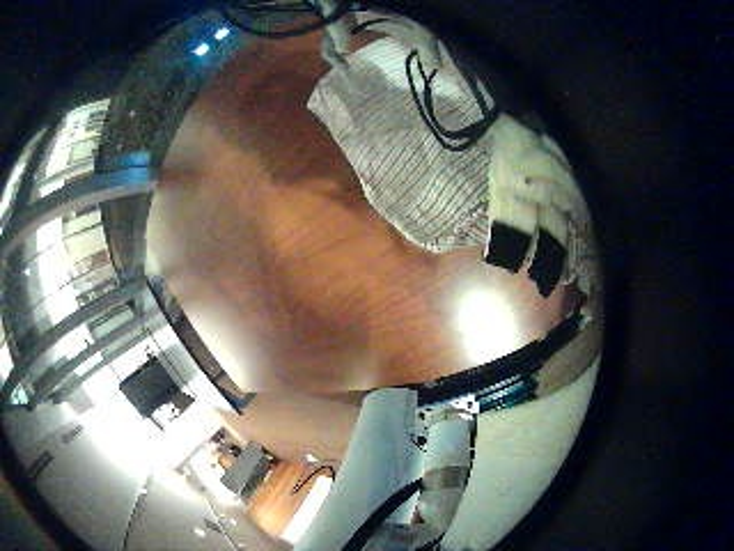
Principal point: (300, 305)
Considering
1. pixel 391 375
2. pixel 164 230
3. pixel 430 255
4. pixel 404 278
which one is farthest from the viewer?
pixel 164 230

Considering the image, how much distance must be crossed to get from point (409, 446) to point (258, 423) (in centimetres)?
329.6

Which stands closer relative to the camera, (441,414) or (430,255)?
(430,255)

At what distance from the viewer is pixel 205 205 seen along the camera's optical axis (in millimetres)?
249

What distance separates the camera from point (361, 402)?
4.403 ft

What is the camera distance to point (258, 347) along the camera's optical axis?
34.7 cm

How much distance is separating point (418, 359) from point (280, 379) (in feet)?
0.909

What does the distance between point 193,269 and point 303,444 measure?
10.913 ft

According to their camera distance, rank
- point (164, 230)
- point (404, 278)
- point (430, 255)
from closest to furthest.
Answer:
1. point (430, 255)
2. point (404, 278)
3. point (164, 230)

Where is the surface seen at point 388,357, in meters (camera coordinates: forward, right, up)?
(0.210, 0.121, -0.070)

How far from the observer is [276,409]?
88.67 inches

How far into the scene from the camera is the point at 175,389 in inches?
162.37

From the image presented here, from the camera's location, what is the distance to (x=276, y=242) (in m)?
0.218

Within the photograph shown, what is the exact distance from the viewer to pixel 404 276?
6.35 inches

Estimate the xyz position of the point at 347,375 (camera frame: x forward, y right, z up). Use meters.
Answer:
(0.261, 0.079, -0.113)

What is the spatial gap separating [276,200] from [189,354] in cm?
78.3

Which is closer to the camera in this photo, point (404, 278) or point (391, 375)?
point (404, 278)

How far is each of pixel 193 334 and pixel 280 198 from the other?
103.34 inches

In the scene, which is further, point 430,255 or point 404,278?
point 404,278

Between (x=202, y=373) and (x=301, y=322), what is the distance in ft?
2.305

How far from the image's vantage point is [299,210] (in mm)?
184

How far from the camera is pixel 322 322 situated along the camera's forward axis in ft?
0.785

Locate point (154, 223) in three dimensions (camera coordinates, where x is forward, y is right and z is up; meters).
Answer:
(0.366, -0.409, 0.233)
